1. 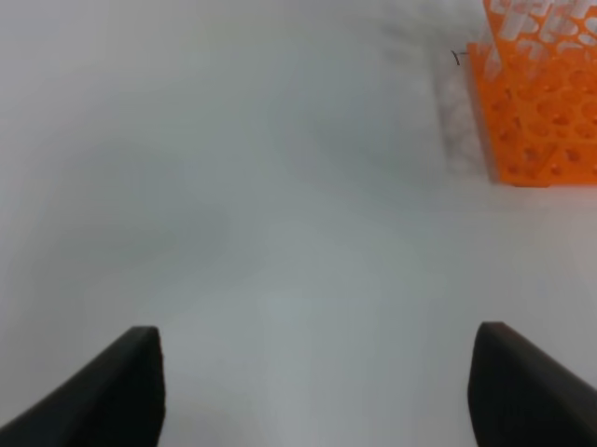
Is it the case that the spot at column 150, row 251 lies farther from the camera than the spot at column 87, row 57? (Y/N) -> N
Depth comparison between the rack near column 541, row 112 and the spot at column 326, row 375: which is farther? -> the rack near column 541, row 112
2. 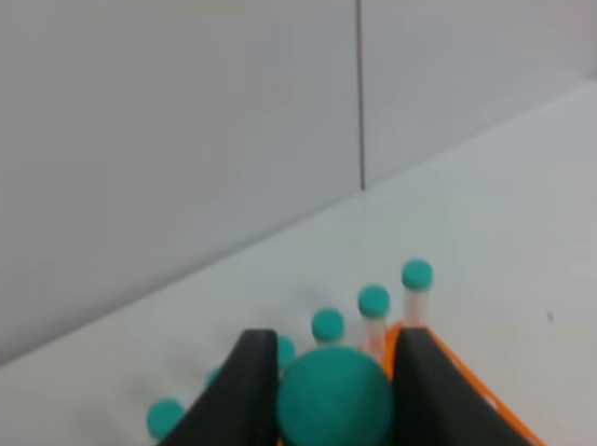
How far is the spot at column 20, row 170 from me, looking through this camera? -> 18.7 inches
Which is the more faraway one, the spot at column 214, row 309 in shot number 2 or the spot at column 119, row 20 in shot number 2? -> the spot at column 214, row 309 in shot number 2
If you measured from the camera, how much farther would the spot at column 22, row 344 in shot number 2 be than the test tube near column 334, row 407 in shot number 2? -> 17.7 inches
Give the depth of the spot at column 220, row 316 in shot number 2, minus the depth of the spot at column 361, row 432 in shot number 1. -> 10.3 inches
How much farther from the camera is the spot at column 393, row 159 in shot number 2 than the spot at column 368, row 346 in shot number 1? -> 13.2 inches
